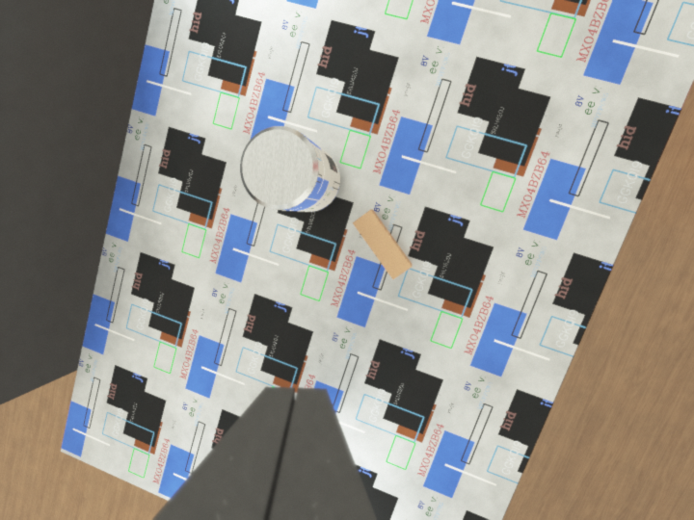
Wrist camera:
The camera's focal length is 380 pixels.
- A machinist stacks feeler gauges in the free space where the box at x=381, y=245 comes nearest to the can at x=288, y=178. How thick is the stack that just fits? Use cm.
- 3.7 cm
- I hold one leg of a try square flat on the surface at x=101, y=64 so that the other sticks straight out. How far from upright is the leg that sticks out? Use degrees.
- 90 deg
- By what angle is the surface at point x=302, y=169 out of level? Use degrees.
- 0 deg
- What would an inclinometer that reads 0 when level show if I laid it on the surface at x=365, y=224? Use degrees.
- 0 deg
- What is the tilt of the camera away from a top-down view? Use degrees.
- 12 deg
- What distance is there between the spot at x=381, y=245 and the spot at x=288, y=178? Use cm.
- 12.9 cm
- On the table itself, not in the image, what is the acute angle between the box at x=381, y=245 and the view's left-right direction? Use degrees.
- 54 deg
